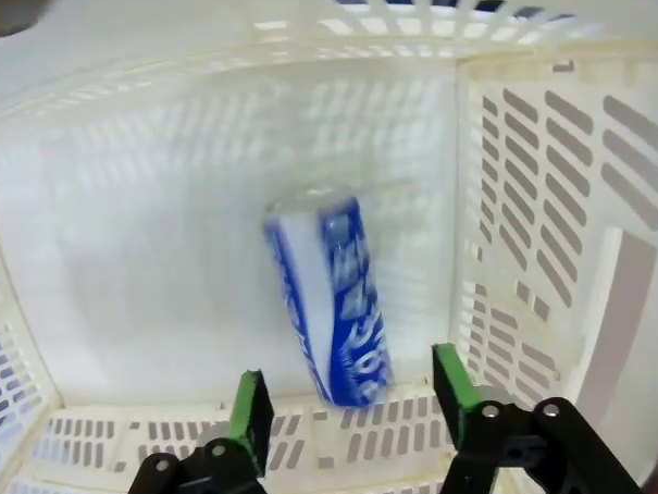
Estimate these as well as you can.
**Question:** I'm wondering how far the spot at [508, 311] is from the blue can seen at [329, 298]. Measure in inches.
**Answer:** 3.9 inches.

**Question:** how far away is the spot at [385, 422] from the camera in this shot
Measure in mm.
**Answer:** 260 millimetres.

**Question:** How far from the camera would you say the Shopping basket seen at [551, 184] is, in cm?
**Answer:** 14.3 centimetres.

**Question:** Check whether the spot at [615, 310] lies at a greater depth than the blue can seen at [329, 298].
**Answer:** No.

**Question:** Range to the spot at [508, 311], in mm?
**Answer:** 196 millimetres.

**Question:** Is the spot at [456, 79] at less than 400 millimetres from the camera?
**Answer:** Yes.

